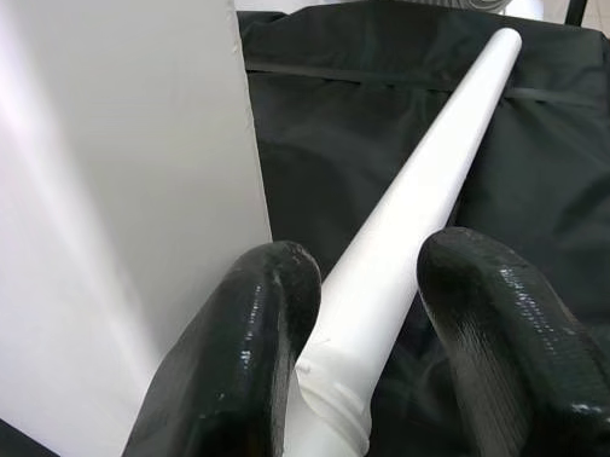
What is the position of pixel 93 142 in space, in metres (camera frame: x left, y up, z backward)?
(0.029, 0.012, -0.068)

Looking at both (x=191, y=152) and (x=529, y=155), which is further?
(x=529, y=155)

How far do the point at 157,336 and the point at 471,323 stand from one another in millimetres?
52

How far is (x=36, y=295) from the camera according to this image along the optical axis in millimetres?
85

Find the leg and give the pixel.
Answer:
(442, 140)

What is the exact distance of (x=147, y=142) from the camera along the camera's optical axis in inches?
2.93

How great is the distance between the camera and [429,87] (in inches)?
14.85

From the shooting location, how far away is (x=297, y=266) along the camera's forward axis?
8.6 centimetres

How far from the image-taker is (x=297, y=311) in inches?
3.32

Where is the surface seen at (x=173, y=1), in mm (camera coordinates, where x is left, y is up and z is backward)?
(20, 35, -75)

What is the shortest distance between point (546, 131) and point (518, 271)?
288mm

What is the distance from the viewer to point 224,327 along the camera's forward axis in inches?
2.60

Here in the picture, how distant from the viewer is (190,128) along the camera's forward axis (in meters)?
0.081

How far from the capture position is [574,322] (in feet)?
0.207

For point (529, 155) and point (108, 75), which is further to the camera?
point (529, 155)

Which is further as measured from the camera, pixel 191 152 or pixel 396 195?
pixel 396 195

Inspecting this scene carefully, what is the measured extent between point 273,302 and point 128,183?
0.028 meters

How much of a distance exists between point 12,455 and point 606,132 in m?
0.365
